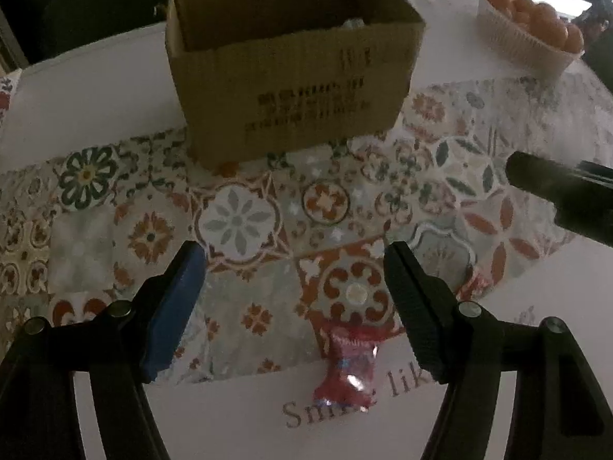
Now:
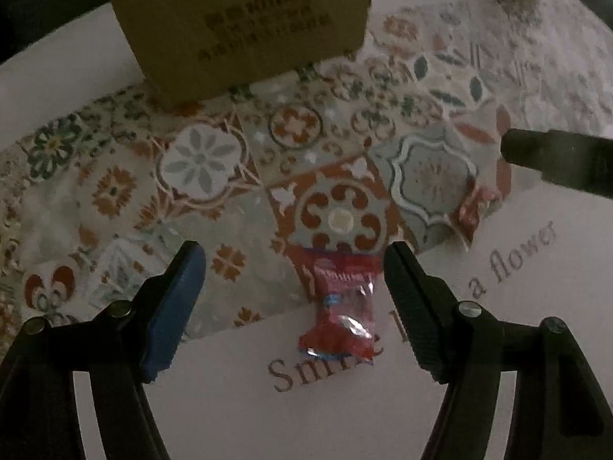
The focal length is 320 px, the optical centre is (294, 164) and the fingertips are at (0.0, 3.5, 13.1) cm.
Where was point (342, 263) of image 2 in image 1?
[355, 332]
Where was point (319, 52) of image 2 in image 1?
[354, 130]
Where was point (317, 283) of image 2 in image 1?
[331, 346]
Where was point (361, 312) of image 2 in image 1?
[364, 373]
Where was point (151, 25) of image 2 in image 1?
[208, 96]
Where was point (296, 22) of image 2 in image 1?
[339, 105]
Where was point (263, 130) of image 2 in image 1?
[297, 202]
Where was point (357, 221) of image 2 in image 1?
[370, 296]
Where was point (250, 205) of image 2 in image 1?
[280, 272]
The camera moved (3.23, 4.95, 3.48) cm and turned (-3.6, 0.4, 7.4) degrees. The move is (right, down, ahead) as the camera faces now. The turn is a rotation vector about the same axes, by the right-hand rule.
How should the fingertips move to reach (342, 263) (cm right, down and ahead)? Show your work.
In image 1: (355, 332)
Lens distortion: too large to triangulate
Depth ≈ 21.2 cm
Right of the camera ≈ 3.3 cm
Down from the camera ≈ 6.8 cm
From the fingertips = (right, down, depth) - fingertips = (3.3, 6.8, 21.2) - (0.0, 3.5, 13.1) = (3.3, 3.3, 8.1) cm
Between the fingers? no
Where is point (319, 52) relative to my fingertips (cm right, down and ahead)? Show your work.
In image 1: (354, 130)
Lens distortion: too large to triangulate
Depth ≈ 32.5 cm
Right of the camera ≈ 2.6 cm
Down from the camera ≈ -11.9 cm
From the fingertips = (right, down, depth) - fingertips = (2.6, -11.9, 32.5) - (0.0, 3.5, 13.1) = (2.6, -15.4, 19.4) cm
Between the fingers? no
